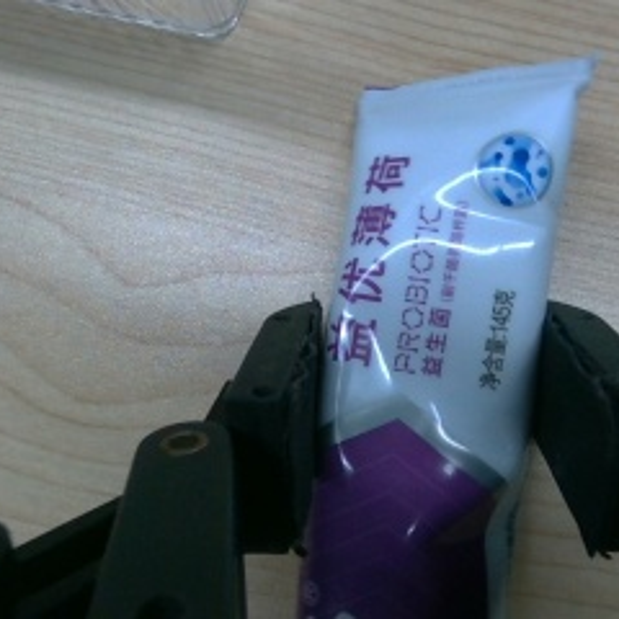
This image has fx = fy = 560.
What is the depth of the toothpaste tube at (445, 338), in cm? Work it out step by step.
Real size ≈ 3.1 cm
Edge pixels: (328, 321), (535, 351)
Apparent size = √((535 − 328)² + (351 − 321)²) = 209 px
Depth = focal length × real size / apparent size = 560 × 3.1 / 209 = 8.3 cm
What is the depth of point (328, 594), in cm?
7.8
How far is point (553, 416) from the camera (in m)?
0.08
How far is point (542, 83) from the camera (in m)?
0.08
